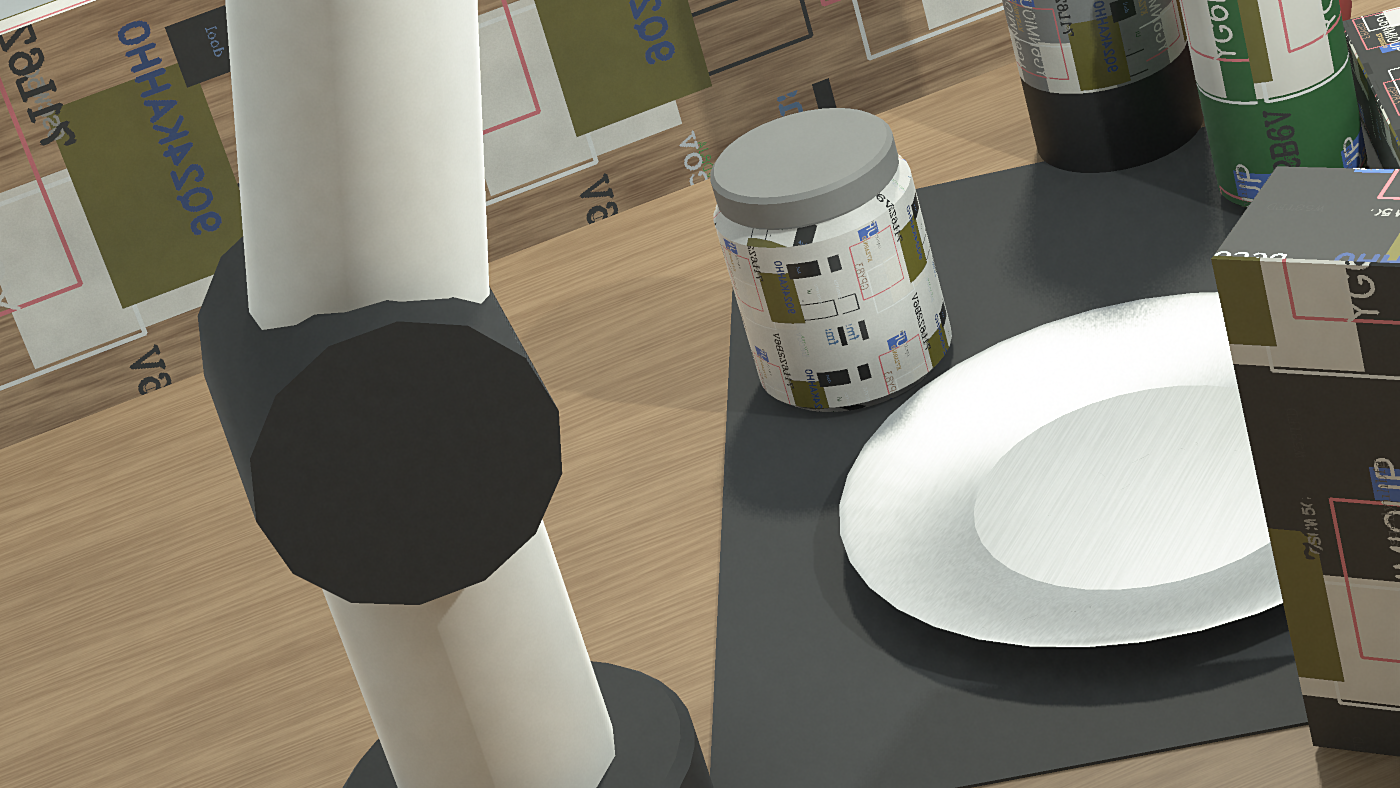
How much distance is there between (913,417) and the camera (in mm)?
1346

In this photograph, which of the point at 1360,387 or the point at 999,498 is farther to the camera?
the point at 999,498

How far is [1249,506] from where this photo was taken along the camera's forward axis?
4.112 ft

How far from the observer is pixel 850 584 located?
128.4cm

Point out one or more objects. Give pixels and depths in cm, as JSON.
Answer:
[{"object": "jar", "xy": [829, 260], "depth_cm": 134.9}]

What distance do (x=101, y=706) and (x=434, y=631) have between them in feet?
0.956

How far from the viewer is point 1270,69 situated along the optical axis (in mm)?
1395

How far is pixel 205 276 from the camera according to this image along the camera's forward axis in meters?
1.721

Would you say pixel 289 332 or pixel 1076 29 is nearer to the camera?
pixel 289 332

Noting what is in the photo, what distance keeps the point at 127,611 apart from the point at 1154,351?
0.431 meters

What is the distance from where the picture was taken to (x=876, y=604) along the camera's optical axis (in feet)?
4.163

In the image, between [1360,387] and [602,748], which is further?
[602,748]

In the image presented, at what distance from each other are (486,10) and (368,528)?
2.243 ft

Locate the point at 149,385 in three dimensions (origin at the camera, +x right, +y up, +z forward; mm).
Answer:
(-279, 4, 1737)

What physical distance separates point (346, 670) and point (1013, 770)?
0.963 feet

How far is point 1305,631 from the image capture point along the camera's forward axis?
110.5cm

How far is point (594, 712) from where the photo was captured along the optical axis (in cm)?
115.6

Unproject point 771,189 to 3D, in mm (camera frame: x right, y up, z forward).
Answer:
(28, 81, 1349)
